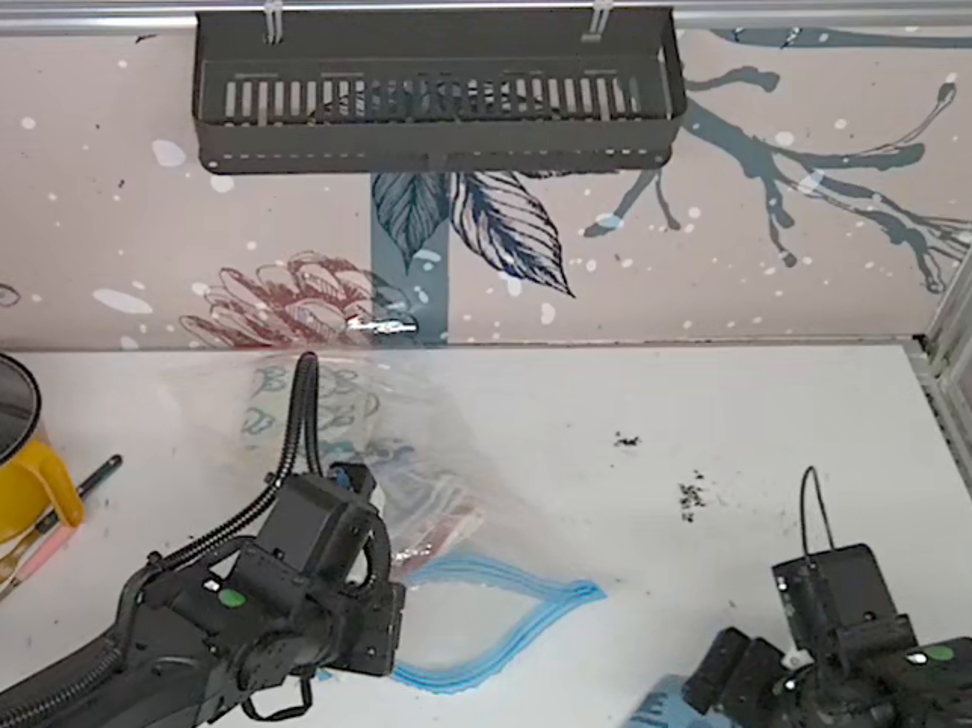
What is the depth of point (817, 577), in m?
0.705
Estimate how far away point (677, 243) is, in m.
1.178
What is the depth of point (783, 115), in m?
1.057
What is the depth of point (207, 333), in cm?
126.5
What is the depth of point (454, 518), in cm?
103.8
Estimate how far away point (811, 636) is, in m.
0.712
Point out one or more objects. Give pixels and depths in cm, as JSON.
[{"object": "black wire shelf basket", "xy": [283, 91], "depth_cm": 95.6}]
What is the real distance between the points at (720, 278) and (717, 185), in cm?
12.8
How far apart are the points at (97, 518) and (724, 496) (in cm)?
62.9
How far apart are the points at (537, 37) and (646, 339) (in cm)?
43.3
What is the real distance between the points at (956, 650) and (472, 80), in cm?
68.8
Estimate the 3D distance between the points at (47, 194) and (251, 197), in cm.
20.8
